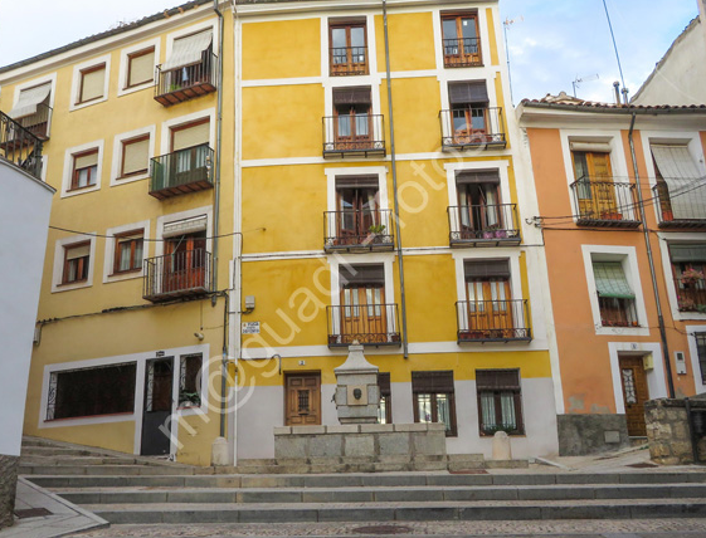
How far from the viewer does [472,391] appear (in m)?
16.9

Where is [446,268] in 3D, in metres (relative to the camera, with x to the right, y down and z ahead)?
(2.63, -0.01, 18.09)

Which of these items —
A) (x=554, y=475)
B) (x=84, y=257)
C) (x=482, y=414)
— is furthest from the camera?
(x=84, y=257)

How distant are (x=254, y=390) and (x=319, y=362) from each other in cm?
190

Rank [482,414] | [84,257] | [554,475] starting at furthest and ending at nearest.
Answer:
[84,257] → [482,414] → [554,475]

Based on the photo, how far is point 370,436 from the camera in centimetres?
1221

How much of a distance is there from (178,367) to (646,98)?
19581 mm

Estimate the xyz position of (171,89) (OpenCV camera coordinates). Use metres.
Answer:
(-5.76, -5.68, 20.06)

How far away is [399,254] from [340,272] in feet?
5.81

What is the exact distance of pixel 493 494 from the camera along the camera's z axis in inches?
323

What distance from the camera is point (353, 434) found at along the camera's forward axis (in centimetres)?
1223

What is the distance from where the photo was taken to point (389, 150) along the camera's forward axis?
1926cm

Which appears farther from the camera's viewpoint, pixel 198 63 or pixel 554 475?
pixel 198 63

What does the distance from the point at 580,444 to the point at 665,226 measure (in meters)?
6.91

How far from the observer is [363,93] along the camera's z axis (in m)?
20.0

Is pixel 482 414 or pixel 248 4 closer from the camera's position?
pixel 482 414

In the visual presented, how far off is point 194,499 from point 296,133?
13162 mm

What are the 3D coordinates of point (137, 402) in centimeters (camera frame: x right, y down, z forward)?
(-607, 378, 1736)

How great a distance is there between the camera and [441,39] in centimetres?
2035

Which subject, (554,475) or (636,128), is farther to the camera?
(636,128)

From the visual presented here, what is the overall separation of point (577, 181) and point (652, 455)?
966 centimetres

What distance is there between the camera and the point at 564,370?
55.8 ft

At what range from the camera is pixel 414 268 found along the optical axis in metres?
18.1
